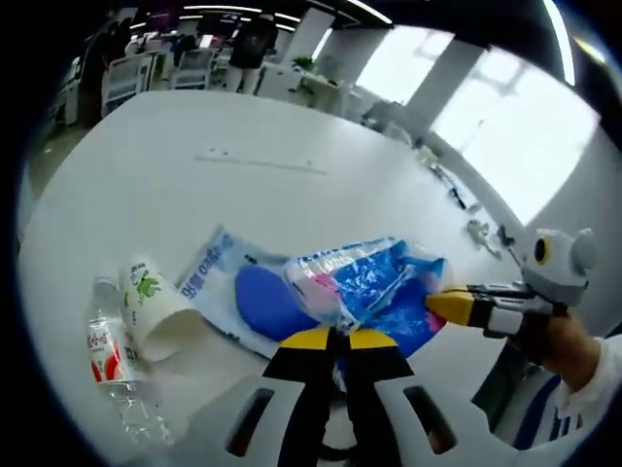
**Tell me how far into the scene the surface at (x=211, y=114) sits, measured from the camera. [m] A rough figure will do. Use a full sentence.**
The camera sees the surface at (x=211, y=114) at a depth of 0.46 m.

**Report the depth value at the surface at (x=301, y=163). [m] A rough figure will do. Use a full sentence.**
The surface at (x=301, y=163) is at a depth of 0.46 m.

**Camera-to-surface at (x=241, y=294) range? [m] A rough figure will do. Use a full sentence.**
From the viewpoint of this photo, the surface at (x=241, y=294) is 0.20 m away.

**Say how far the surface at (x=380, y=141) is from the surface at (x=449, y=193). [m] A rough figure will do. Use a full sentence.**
The direct distance between the surface at (x=380, y=141) and the surface at (x=449, y=193) works out to 0.46 m.

